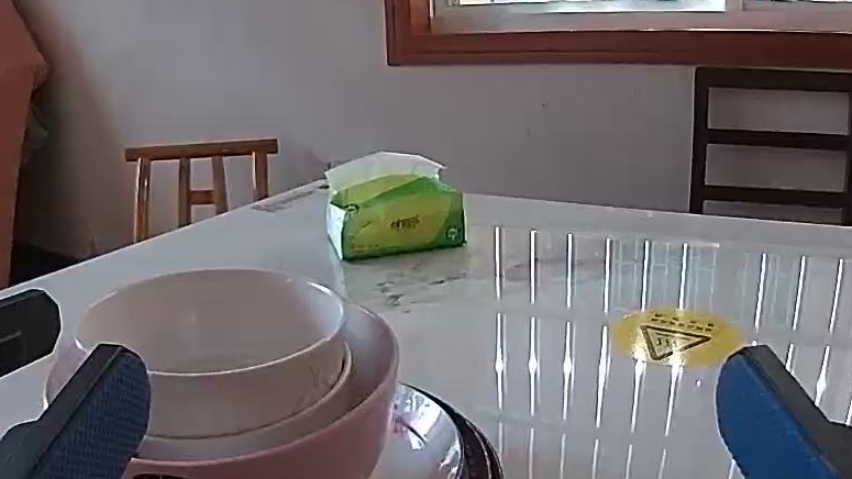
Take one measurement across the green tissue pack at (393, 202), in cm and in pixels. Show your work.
Actual size ≈ 13.8 cm
Opposite edges: (328, 212), (461, 193)
Size in the image = √((461 - 328)² + (212 - 193)²) = 134 px
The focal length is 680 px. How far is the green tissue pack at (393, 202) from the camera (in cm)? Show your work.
Depth = focal length · actual size / size in the image = 680 · 13.8 / 134 = 70.0 cm
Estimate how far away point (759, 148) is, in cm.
120.4
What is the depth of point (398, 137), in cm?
158.8
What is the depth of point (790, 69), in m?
1.15
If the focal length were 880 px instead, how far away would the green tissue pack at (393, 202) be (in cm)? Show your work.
Depth = focal length · actual size / size in the image = 880 · 13.8 / 134 = 90.6 cm
